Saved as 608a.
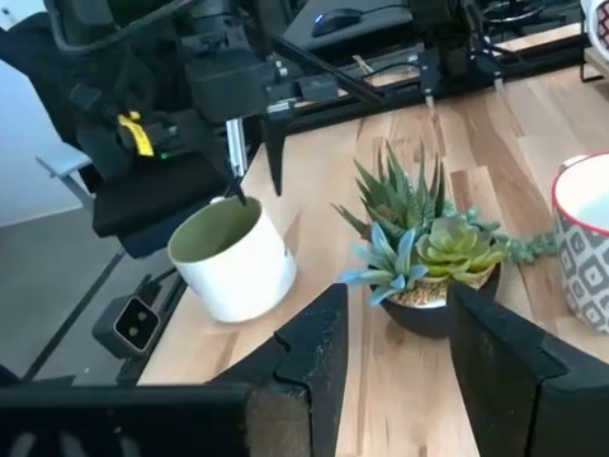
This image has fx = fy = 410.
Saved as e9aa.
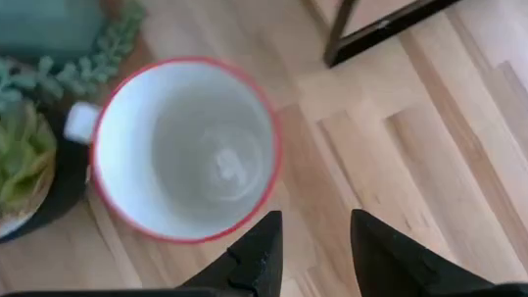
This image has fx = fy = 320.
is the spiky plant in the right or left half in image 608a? Right.
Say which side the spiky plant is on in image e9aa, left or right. Left.
